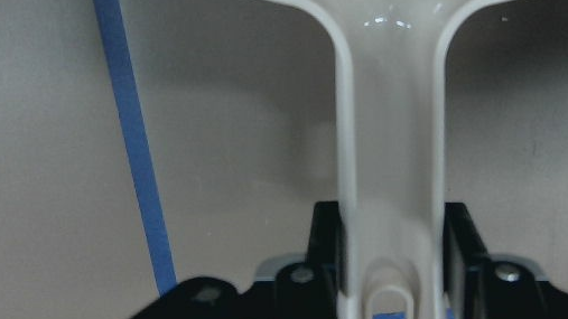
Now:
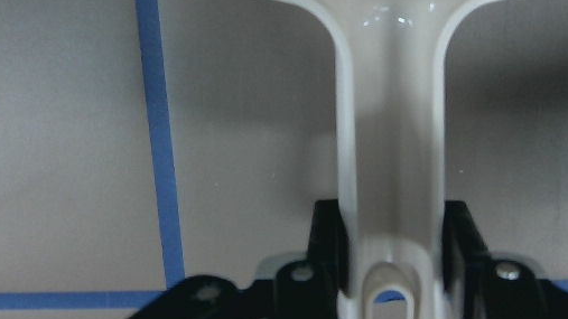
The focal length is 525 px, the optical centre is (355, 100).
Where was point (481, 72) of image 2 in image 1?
[479, 108]
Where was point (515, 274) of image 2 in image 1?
on the gripper
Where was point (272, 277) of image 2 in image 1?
on the gripper
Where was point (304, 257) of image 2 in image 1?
on the gripper
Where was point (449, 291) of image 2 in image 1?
on the gripper
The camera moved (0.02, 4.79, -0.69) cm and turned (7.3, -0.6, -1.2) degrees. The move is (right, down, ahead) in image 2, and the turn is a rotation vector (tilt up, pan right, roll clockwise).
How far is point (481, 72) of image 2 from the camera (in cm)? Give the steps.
In image 1: (479, 108)
Lens distortion: small
Without the rotation = (479, 108) rotated by (-7.3, 0.6, 1.2) degrees = (485, 178)
Disparity in y = 178 − 72 = 106 px
Pixels from centre = 178 − 100 = 78 px
Depth = (focal length × move down − pixels from centre × move ahead) ÷ disparity = (525 × 4.79 − 78 × (-0.69)) ÷ 106 = (2514.75 − (-53.82)) ÷ 106 = 2568.57 ÷ 106 = 24.2 cm
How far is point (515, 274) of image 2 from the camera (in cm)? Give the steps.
In image 1: it moves with the camera, so can't triangulate
Estimated depth ≈ 10.8 cm
